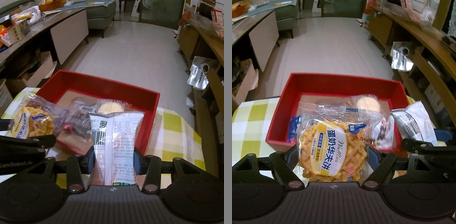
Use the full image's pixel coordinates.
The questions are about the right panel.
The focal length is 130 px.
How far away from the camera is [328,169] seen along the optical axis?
117 mm

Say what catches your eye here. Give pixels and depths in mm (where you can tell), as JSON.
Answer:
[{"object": "white packet", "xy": [415, 122], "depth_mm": 161}, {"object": "red box", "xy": [344, 81], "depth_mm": 314}, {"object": "clear waffle packet", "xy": [332, 148]}]

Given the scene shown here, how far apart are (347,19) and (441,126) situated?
6.421 ft

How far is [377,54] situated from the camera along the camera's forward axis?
1.04m

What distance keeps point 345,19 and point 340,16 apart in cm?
20.9

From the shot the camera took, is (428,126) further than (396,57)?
No

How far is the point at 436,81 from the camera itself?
44.2 cm

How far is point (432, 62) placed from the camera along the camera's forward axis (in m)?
0.47

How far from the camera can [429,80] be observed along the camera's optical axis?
0.48 metres

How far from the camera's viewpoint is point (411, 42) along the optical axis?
79.0 centimetres

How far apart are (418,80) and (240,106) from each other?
85.2cm

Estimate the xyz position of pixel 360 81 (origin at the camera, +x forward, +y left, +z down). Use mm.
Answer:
(313, -40, -77)

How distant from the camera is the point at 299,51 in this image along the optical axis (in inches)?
37.71

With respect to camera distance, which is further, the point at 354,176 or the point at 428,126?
the point at 428,126

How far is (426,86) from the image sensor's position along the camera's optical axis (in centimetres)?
61.9

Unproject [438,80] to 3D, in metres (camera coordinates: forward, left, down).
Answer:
(0.432, -0.404, -0.135)

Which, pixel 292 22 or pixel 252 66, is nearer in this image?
pixel 252 66

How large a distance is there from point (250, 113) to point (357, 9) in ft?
7.61
